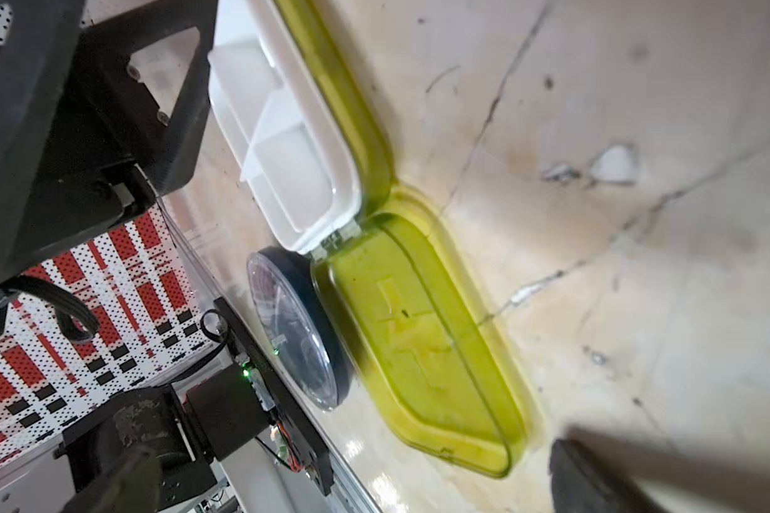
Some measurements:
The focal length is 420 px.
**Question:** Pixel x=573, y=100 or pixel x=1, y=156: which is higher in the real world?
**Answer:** Pixel x=1, y=156.

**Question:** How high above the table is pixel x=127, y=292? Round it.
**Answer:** 3 in.

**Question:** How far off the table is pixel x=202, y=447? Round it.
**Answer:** 3 in.

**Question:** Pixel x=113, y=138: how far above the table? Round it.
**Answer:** 2 in.

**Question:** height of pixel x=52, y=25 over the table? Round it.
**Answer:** 2 in.

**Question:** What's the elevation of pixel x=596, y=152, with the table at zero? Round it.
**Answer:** 0 in.

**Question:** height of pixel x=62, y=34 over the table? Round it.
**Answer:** 2 in.

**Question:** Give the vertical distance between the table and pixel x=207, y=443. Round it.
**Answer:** 3 in.

